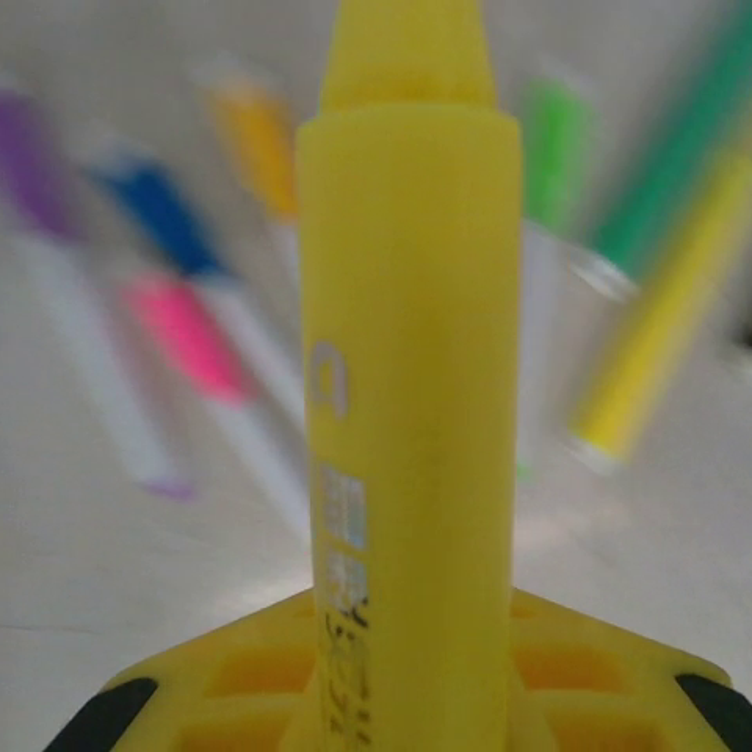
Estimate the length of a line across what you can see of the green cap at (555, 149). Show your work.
Physical size ≈ 4.2 cm
Opposite edges: (555, 79), (555, 229)
Size in the image = 229 - 79 = 150 px
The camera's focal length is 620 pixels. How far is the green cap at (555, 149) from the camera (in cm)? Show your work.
Depth = focal length × physical size / size in the image = 620 × 4.2 / 150 = 17.4 cm
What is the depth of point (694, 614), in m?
0.222
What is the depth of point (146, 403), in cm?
17.0
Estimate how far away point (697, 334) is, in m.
0.198
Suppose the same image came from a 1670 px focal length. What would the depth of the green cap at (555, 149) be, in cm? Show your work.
Depth = focal length × physical size / size in the image = 1670 × 4.2 / 150 = 46.8 cm
